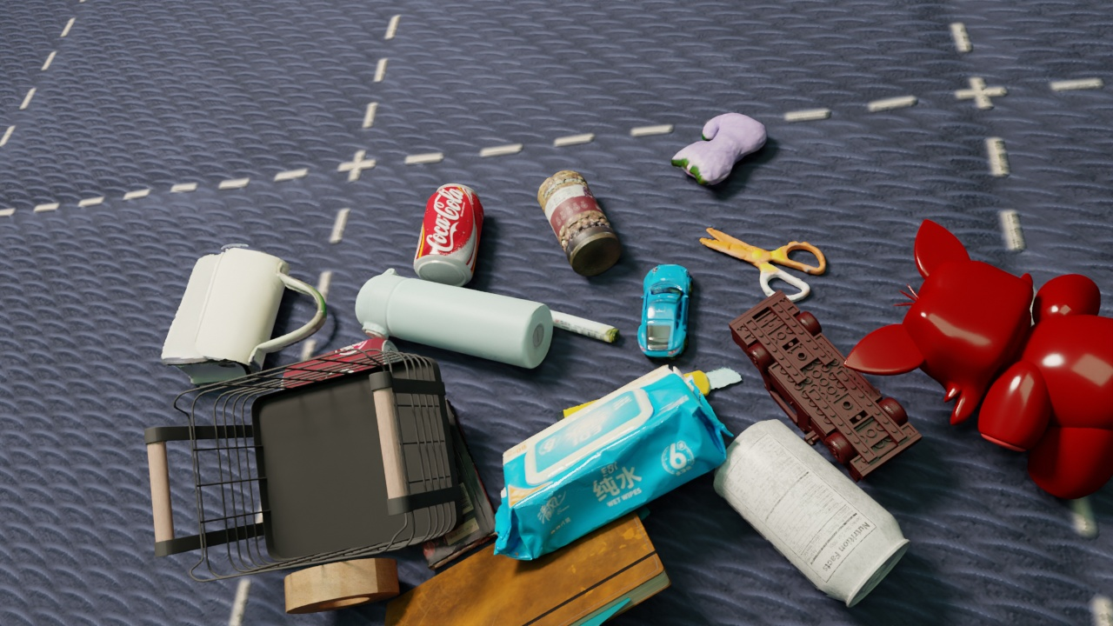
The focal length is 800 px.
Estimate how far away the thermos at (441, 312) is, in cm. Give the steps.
Edges: (357, 296), (551, 338)
True size across the view: about 20.3 cm
Size in the image = sqrt((551 - 357)^2 + (338 - 296)^2) = 198 px
Distance = focal length * true size / size in the image = 800 * 20.3 / 198 = 82.0 cm
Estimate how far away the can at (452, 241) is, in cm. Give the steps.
Edges: (460, 183), (439, 282)
True size across the view: about 11.0 cm
Size in the image = sqrt((460 - 439)^2 + (282 - 183)^2) = 101 px
Distance = focal length * true size / size in the image = 800 * 11.0 / 101 = 87.1 cm
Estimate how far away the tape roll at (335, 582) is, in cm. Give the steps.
Edges: (284, 593), (398, 576)
True size across the view: about 9.8 cm
Size in the image = sqrt((398 - 284)^2 + (593 - 576)^2) = 115 px
Distance = focal length * true size / size in the image = 800 * 9.8 / 115 = 68.2 cm
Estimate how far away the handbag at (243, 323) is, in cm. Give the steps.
Edges: (174, 316), (326, 316)
True size across the view: about 17.0 cm
Size in the image = 326 - 174 = 152 px
Distance = focal length * true size / size in the image = 800 * 17.0 / 152 = 89.5 cm
